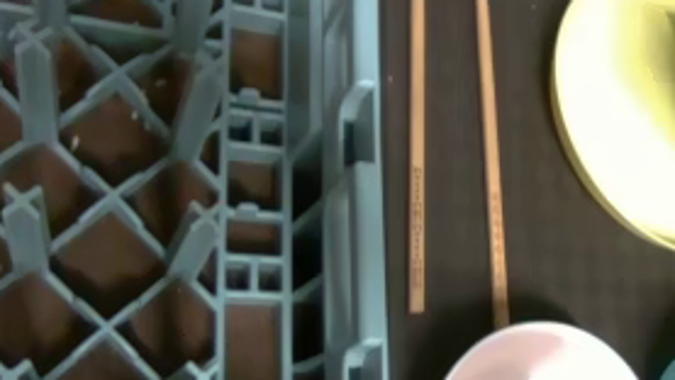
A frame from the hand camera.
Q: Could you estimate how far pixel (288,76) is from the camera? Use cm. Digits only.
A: 38.2
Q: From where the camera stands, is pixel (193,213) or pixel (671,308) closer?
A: pixel (193,213)
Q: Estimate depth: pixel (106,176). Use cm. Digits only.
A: 35.4
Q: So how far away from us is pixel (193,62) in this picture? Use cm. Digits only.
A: 37.8
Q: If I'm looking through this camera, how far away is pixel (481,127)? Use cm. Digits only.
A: 42.3
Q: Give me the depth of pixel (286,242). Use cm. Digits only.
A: 35.8
